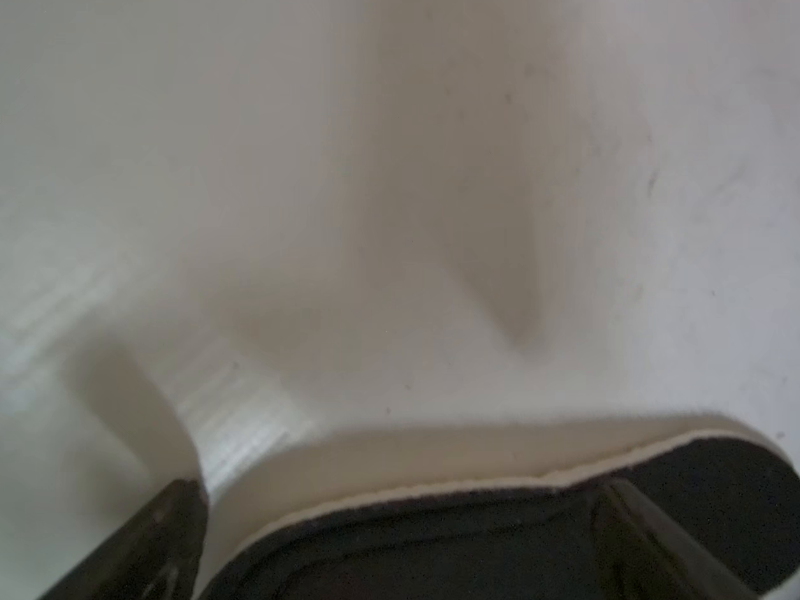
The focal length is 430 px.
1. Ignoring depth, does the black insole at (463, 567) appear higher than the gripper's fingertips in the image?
No.
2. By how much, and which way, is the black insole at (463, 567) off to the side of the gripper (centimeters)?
1.8 cm to the right.
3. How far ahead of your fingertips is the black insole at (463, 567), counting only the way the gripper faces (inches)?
0.5 in.
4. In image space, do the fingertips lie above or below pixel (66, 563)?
Above.
